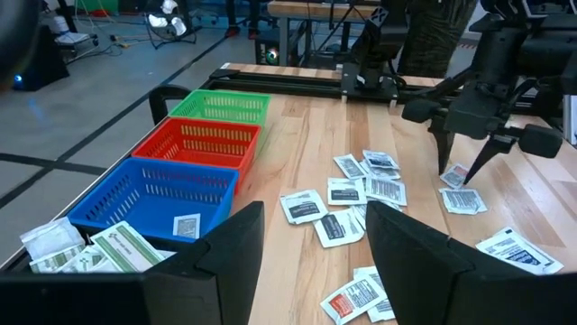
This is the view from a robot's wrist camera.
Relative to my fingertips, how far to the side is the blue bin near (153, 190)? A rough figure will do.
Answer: Left: 195 mm
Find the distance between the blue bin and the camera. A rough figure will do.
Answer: About 392 mm
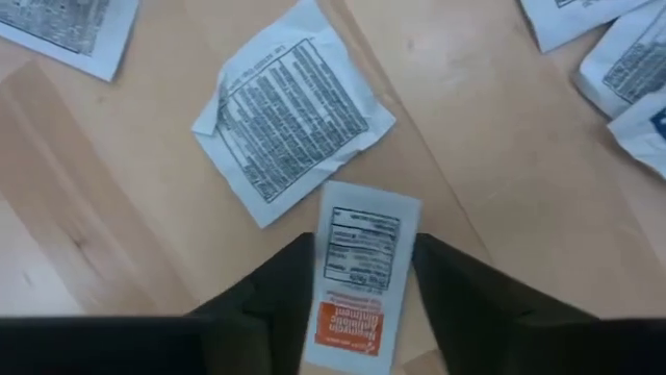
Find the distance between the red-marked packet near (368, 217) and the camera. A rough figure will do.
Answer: About 84 mm
